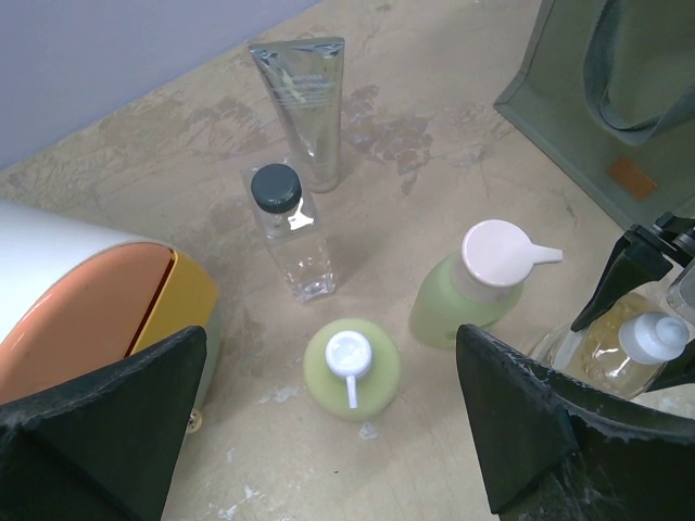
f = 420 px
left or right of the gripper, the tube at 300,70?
Left, I think.
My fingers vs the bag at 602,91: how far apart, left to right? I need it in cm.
Maybe 22.6 cm to the right.
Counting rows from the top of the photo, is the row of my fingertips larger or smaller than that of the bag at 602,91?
The row number is larger for the fingertips.
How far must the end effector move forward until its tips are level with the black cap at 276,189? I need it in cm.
16.2 cm from the fingertips.
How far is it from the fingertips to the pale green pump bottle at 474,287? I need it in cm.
About 16.5 cm from the pale green pump bottle at 474,287.
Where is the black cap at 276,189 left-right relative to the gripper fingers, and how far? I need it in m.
For the black cap at 276,189: 0.046 m to the left.
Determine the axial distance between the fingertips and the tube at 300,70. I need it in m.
Around 0.273 m forward.
